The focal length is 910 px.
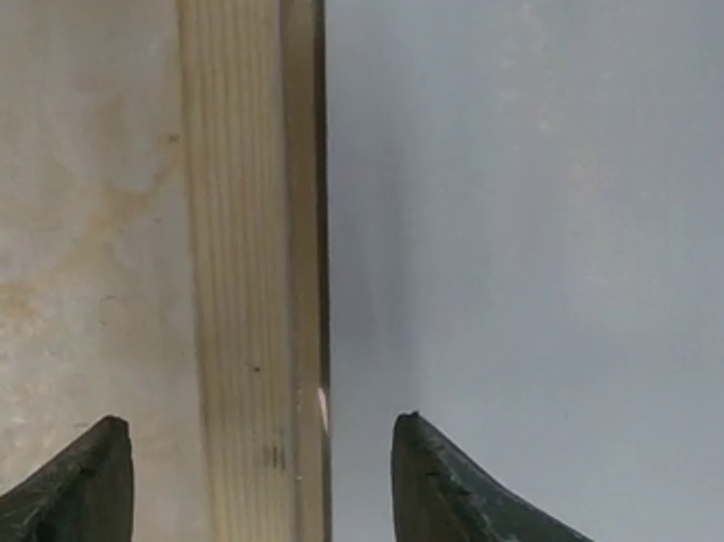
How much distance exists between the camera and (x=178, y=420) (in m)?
0.18

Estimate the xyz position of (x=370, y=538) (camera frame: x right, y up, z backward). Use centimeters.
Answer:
(0.1, -5.5, -18.3)

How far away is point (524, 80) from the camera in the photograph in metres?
0.15

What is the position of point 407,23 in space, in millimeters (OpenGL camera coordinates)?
(7, 41, -152)

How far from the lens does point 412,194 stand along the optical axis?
160 mm

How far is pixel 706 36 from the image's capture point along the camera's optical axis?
15.2cm

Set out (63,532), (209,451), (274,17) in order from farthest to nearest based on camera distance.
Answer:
(209,451) → (274,17) → (63,532)

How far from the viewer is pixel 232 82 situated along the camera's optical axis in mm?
136

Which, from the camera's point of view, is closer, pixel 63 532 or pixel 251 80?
pixel 63 532

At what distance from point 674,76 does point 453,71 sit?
36 millimetres

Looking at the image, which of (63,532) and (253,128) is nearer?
(63,532)

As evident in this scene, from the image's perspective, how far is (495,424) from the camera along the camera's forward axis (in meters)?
0.17

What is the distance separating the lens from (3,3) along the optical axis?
15.2 cm

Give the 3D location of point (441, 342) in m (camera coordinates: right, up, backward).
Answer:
(0.014, -0.013, -0.169)

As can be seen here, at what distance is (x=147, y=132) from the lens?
15.8 centimetres

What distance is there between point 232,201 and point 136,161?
2.9cm

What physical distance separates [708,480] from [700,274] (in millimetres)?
42

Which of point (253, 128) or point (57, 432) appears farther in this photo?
point (57, 432)

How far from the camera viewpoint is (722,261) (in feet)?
0.54

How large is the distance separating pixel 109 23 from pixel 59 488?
3.31 inches

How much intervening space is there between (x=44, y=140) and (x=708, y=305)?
122 mm

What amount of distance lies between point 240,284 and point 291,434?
29 millimetres

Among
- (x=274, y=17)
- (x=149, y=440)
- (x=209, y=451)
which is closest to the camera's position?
(x=274, y=17)
